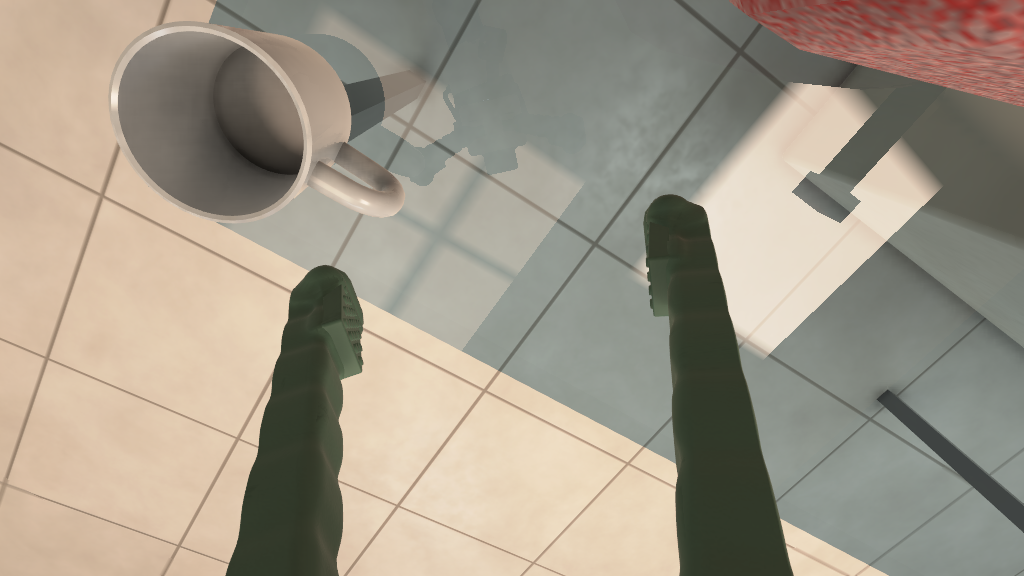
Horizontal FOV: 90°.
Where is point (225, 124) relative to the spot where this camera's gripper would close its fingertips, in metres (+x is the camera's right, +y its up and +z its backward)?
(-0.132, 0.070, -0.072)

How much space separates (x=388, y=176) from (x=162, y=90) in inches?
3.62

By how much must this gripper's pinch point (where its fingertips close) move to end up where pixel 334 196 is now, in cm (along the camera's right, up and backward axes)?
(-6.6, 2.8, -3.1)

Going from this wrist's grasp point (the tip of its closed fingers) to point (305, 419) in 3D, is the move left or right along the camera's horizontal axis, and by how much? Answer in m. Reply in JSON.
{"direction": "left", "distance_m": 0.036}

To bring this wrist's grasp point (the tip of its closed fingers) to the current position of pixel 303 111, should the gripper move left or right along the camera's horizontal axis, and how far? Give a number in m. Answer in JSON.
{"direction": "left", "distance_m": 0.070}

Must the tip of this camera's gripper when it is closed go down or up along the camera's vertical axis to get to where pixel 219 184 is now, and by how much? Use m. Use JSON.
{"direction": "up", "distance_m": 0.036}

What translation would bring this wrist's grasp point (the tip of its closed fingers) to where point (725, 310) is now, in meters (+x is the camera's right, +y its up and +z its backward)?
(0.049, -0.013, 0.067)

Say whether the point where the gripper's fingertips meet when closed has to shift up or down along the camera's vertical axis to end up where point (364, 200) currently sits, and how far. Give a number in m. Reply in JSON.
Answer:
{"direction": "up", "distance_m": 0.027}

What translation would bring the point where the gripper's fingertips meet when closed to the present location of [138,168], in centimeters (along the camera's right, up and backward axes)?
(-13.3, 3.6, -1.6)

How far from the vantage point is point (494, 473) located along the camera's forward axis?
1.368 metres

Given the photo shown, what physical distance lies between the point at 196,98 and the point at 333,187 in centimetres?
8.6

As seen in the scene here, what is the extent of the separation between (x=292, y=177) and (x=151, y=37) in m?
0.085

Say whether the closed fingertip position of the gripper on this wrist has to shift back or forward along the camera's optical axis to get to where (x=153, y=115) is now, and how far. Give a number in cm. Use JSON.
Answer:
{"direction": "forward", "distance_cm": 2.7}

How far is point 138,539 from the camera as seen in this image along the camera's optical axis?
1.424 meters

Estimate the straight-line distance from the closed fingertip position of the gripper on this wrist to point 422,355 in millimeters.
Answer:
1067

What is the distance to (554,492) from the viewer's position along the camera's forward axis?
1.404m

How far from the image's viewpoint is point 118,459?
1305 millimetres

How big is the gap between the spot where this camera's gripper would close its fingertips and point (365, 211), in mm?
70

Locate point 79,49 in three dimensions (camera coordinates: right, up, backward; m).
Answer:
(-0.772, 0.426, -0.915)

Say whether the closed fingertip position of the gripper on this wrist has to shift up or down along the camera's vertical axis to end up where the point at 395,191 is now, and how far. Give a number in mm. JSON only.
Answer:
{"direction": "up", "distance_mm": 34}
